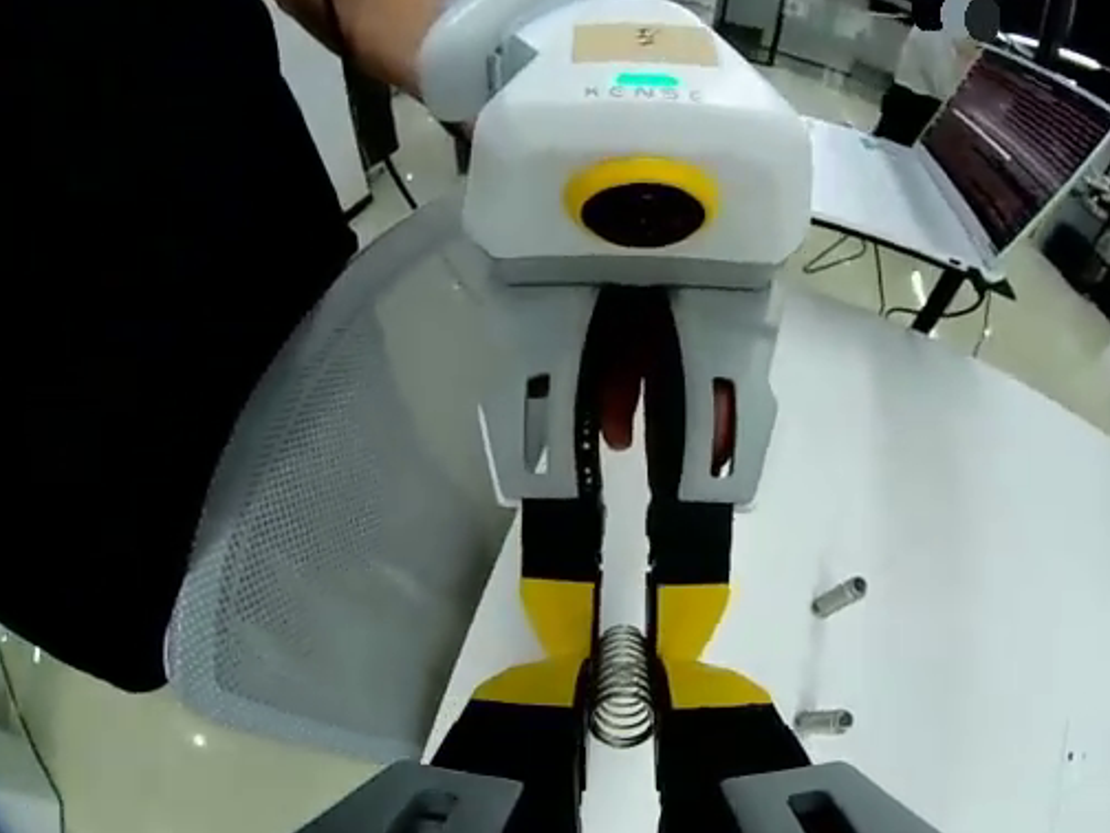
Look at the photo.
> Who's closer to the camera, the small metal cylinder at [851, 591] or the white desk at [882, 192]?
the small metal cylinder
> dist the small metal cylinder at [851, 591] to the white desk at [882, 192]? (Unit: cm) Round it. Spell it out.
forty-two centimetres
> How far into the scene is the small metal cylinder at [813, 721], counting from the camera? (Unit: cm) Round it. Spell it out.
twenty-four centimetres
